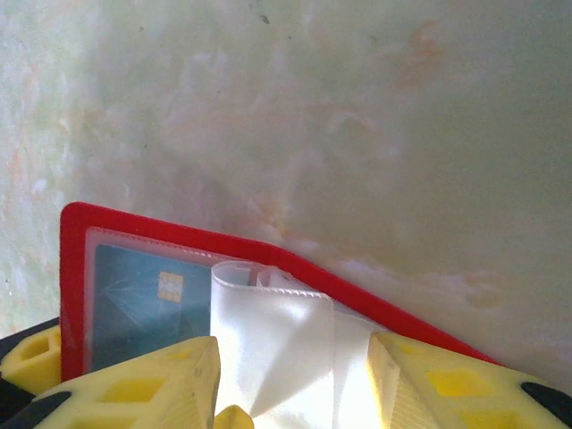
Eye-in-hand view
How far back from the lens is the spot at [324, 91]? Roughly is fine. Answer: 10 cm.
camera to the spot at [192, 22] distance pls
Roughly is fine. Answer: It's about 12 cm away.
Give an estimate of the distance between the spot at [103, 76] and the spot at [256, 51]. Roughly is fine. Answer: My estimate is 10 cm.
